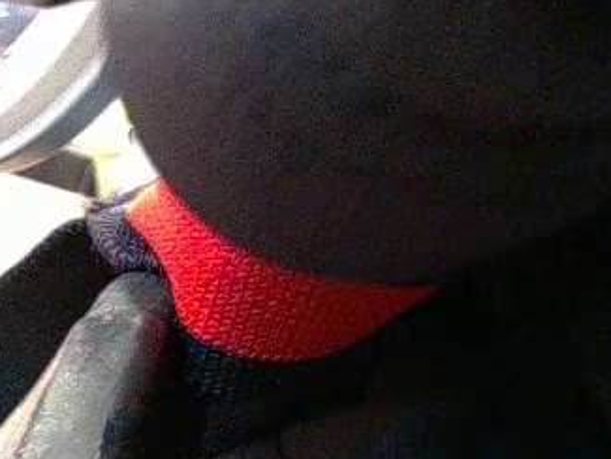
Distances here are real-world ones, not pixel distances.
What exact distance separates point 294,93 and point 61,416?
3.3 centimetres

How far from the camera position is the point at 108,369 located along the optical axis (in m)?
0.07

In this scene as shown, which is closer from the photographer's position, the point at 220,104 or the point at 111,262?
the point at 220,104

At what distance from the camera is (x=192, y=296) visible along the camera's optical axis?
73 mm

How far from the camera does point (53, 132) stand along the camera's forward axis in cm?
39.5

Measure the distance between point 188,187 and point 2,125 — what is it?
0.37 m

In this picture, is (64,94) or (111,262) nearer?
(111,262)

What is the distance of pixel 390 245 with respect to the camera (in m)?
0.07

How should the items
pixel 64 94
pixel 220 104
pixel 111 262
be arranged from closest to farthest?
pixel 220 104, pixel 111 262, pixel 64 94

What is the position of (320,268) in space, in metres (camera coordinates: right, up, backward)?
(0.001, -0.004, -0.069)

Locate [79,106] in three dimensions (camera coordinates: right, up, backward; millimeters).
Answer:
(-113, 61, -383)

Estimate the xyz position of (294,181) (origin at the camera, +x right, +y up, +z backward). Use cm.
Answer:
(-0.1, 0.4, -6.3)

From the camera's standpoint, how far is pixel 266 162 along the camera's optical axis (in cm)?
6.3

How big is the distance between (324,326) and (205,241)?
0.58 inches

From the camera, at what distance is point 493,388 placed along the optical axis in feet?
0.30

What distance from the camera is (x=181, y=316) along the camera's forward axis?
0.240 feet

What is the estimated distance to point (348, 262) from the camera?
0.07 meters

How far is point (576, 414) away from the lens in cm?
8.7

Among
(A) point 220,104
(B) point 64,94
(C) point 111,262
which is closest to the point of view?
(A) point 220,104

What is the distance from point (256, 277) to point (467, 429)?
3.8cm
